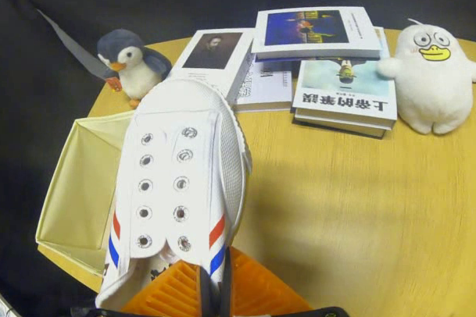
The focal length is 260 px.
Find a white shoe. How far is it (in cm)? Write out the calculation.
Pixel: (186, 155)
Edges: (115, 188), (242, 210)
Apparent size = √((242 − 115)² + (210 − 188)²) = 129 px
Real size ≈ 7.2 cm
Depth = focal length × real size ÷ apparent size = 260 × 7.2 ÷ 129 = 14.5 cm
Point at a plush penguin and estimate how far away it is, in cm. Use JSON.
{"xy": [141, 65], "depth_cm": 53.6}
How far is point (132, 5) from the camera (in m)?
0.706
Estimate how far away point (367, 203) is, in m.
0.348
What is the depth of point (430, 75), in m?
0.264
